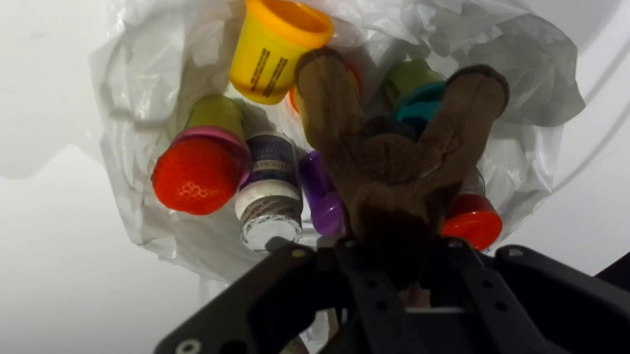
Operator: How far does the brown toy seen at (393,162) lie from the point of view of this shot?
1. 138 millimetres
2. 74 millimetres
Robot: 1
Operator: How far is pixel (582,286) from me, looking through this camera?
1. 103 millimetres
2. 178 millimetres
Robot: 1
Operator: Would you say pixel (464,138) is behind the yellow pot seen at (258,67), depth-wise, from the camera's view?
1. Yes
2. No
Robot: 2
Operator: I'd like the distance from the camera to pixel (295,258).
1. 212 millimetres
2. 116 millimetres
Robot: 2
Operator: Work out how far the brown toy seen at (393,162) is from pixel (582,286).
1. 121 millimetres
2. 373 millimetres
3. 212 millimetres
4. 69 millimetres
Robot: 4
